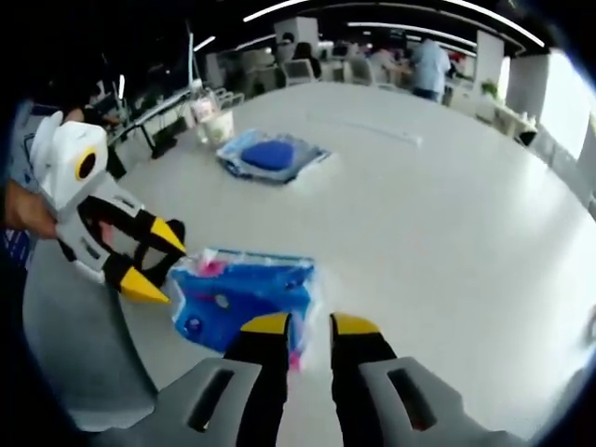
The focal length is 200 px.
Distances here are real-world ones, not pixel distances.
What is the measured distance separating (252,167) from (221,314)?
0.24 m

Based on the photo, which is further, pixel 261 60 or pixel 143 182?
pixel 261 60

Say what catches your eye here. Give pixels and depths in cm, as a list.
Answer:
- sponge pack (271, 154): 31.9 cm

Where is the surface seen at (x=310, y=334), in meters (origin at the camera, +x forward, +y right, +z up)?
(0.148, 0.003, -0.090)

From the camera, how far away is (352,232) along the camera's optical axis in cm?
21.2

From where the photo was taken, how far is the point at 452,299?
0.15 meters

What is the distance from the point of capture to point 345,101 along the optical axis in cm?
57.1

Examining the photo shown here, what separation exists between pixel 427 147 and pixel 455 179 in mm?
110

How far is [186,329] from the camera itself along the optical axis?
144 millimetres

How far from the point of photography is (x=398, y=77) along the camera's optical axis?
6.464ft

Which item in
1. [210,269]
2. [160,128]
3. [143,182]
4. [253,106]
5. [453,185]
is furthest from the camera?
[160,128]

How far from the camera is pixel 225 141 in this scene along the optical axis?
0.38 m

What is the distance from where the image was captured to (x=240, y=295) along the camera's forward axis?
0.15 metres

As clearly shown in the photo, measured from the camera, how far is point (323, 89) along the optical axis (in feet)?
2.41

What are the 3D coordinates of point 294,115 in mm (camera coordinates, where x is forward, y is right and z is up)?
(488, -34, 308)

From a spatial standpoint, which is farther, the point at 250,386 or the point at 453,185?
the point at 453,185

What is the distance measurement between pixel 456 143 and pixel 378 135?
0.22 m

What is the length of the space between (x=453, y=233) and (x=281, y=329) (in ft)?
0.74
